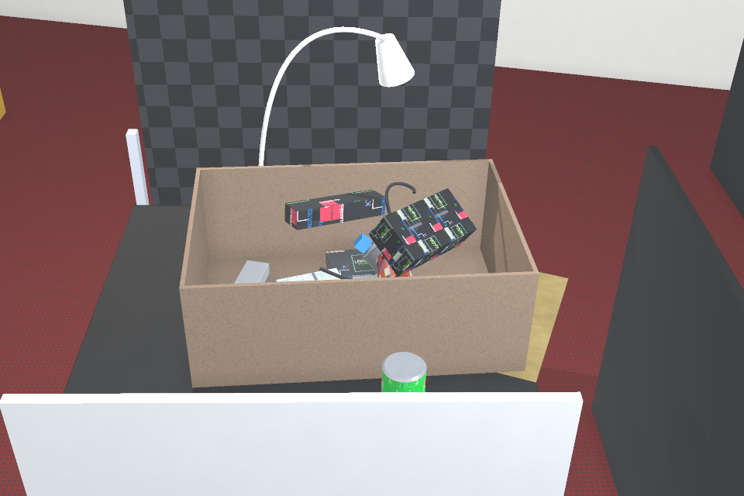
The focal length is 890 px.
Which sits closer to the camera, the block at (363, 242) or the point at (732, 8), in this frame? block at (363, 242)
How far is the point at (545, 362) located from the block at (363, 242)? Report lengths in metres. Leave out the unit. 1.06
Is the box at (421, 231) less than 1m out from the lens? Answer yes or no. no
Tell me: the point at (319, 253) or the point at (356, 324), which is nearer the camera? point at (356, 324)
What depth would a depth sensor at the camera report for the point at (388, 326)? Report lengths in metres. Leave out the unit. 1.54
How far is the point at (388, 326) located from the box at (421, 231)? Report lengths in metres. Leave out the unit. 0.19
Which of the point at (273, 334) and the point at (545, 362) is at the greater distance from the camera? point at (545, 362)
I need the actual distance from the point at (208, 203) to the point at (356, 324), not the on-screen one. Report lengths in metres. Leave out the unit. 0.48
